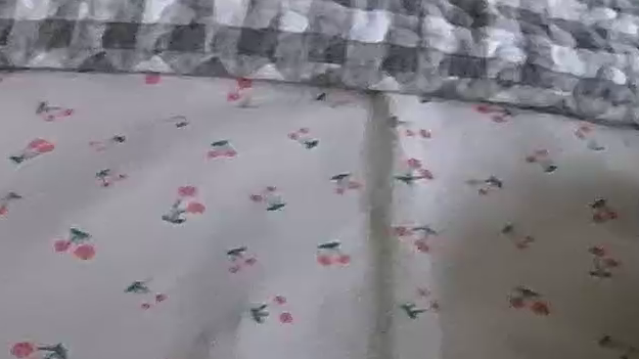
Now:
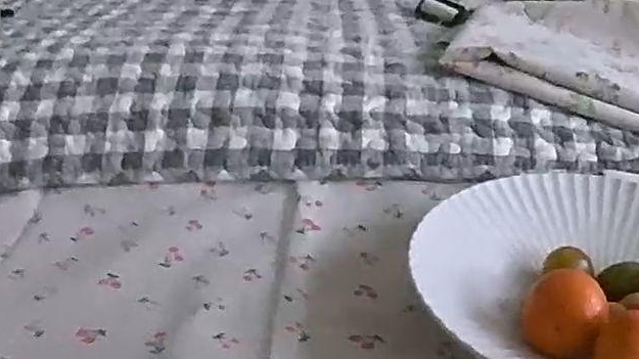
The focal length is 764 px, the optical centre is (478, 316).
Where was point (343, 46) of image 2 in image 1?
out of view
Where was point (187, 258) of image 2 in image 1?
[213, 209]
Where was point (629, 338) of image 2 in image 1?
out of view
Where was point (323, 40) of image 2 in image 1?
out of view
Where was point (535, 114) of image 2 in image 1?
out of view
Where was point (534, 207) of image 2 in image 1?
out of view
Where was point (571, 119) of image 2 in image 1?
out of view
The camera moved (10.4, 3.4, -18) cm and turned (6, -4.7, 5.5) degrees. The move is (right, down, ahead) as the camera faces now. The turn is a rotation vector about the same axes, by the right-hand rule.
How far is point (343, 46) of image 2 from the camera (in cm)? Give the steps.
In image 1: out of view, so can't triangulate
Depth by eye ≈ 60.4 cm
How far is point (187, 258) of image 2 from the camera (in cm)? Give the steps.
In image 1: (213, 209)
Lens distortion: too large to triangulate
Depth by eye ≈ 44.2 cm
